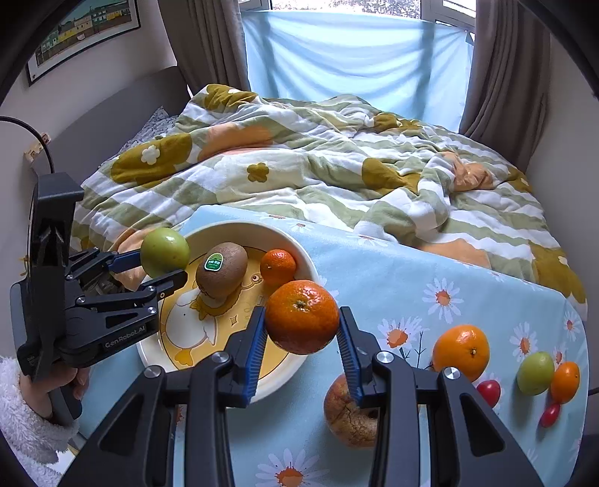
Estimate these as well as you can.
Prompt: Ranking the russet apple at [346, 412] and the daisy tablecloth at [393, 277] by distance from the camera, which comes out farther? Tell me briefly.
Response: Farther: the daisy tablecloth

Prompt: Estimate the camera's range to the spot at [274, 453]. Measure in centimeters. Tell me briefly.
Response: Looks like 14.6cm.

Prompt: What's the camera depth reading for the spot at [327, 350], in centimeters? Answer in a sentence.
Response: It's 20.1cm away.

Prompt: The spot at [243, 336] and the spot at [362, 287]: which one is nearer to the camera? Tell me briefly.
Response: The spot at [243, 336].

